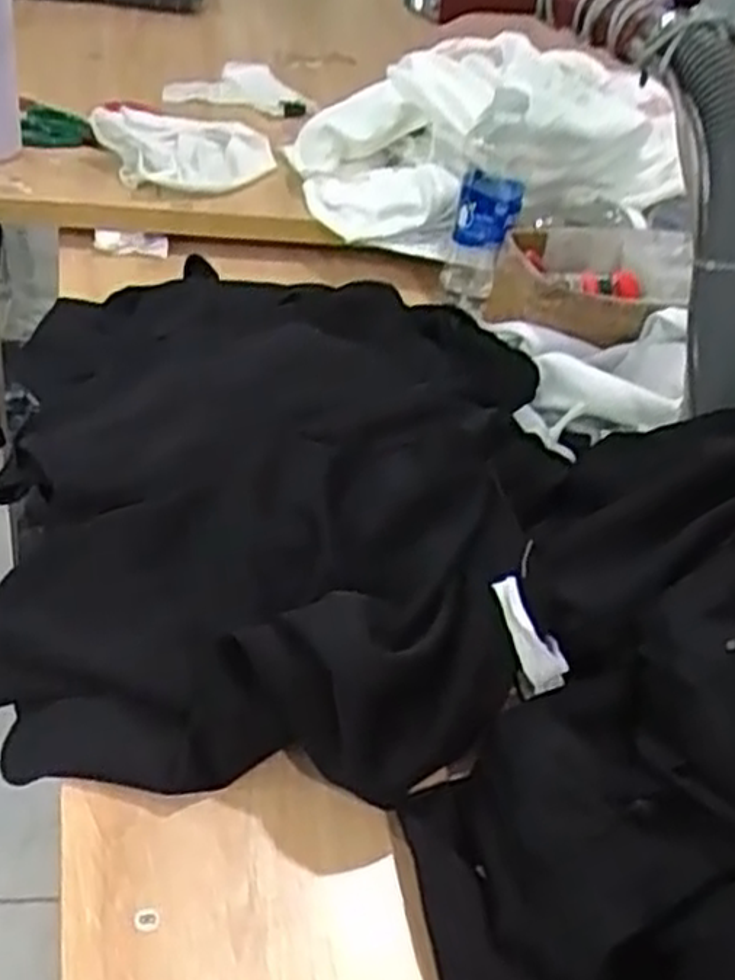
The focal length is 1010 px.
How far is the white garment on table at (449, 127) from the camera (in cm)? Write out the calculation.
Endpoints: (293, 169), (670, 101)
Real span ≈ 41.5 cm
Apparent span = √((670 - 293)² + (169 - 101)²) = 383 px
Distance from the camera = focal length · real span / apparent span = 1010 · 41.5 / 383 = 109.4 cm
